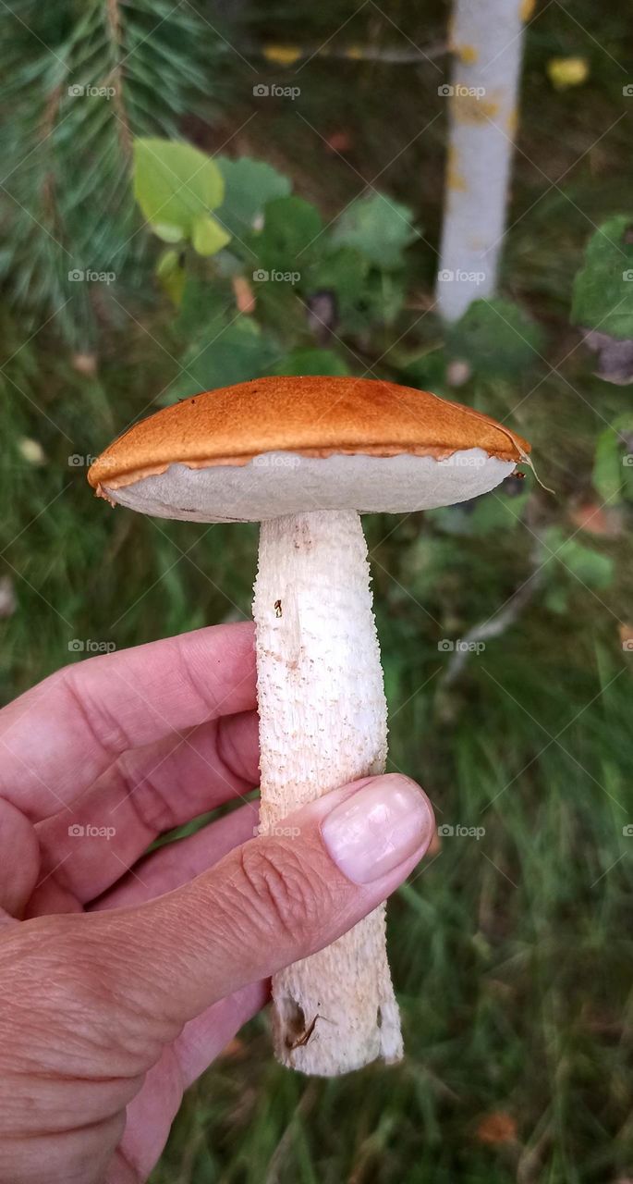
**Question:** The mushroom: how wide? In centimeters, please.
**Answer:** Approximately 7.8 centimeters.

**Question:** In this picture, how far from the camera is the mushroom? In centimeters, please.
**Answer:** Approximately 14.9 centimeters.

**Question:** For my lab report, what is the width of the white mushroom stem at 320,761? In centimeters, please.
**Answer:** Approximately 2.2 centimeters.

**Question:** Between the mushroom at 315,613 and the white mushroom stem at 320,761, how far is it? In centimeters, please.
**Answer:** Approximately 2.8 centimeters.

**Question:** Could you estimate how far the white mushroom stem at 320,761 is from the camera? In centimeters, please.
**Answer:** Approximately 15.2 centimeters.

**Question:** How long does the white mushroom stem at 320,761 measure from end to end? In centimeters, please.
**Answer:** Approximately 10.5 centimeters.

